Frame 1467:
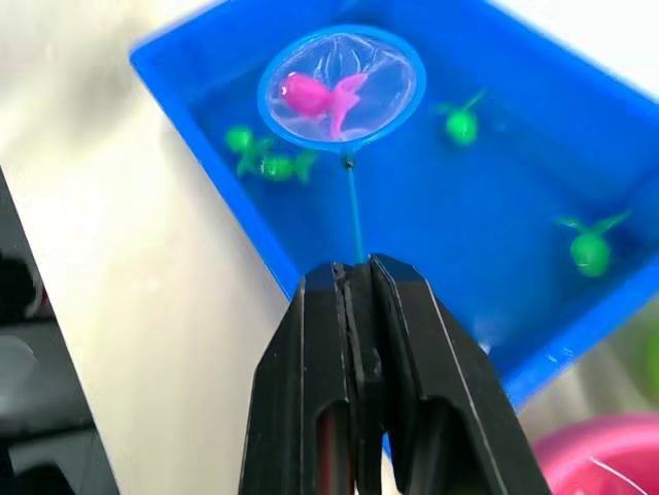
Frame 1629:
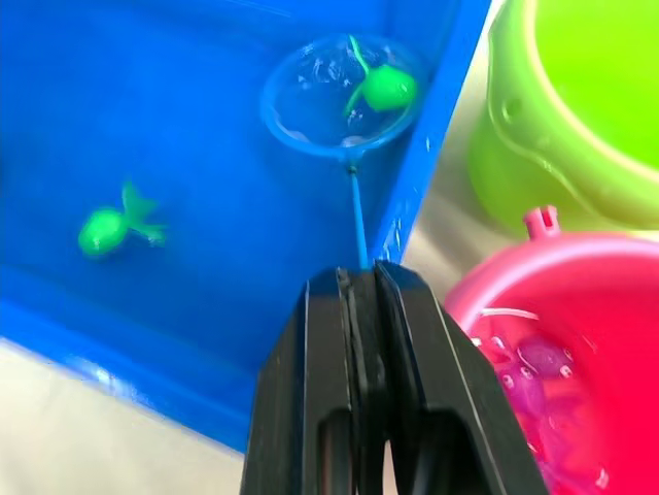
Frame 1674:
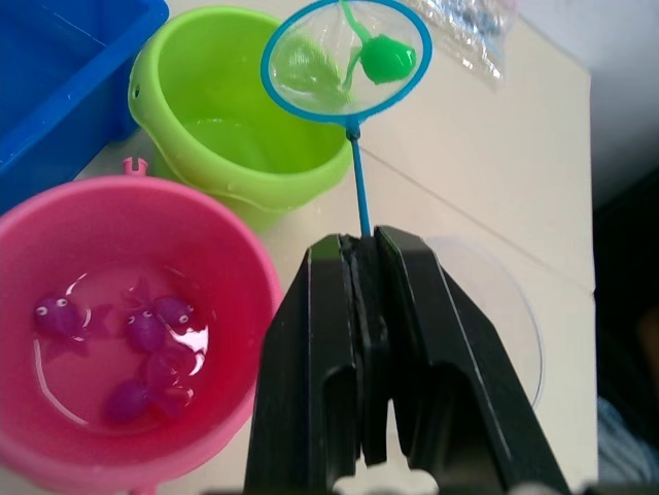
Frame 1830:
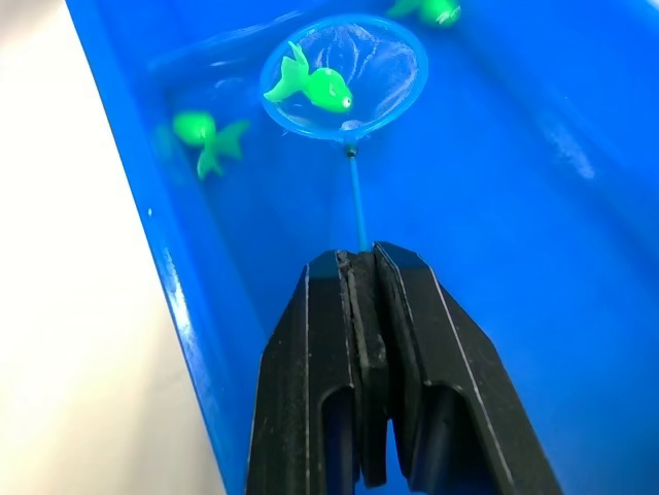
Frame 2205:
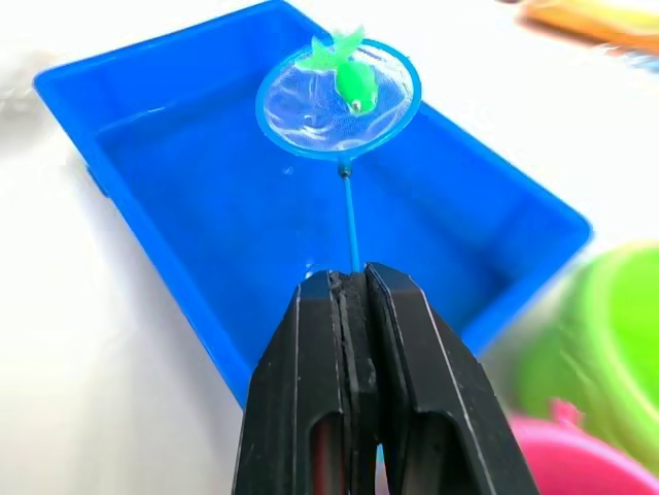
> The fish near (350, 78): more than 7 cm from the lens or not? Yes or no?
Yes.
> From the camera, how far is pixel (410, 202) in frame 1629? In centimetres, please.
13 cm.
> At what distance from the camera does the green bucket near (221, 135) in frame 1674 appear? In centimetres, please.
27 cm.
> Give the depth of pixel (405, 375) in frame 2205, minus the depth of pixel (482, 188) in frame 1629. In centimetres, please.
-13 cm.
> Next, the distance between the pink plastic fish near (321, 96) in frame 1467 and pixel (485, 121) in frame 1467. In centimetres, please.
12 cm.
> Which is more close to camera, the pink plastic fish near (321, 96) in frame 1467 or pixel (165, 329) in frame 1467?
The pink plastic fish near (321, 96) in frame 1467.
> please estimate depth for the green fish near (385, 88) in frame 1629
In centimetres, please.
17 cm.
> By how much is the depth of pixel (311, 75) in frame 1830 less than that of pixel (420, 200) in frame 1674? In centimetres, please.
18 cm.
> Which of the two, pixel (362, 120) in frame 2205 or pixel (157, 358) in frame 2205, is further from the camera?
Pixel (157, 358) in frame 2205.
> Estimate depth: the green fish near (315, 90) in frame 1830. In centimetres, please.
17 cm.
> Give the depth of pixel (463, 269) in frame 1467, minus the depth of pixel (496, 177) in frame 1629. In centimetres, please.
5 cm.
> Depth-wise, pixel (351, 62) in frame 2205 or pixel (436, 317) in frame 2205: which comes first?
Pixel (436, 317) in frame 2205.
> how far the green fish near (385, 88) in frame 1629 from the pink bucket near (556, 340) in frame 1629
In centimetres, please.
13 cm.
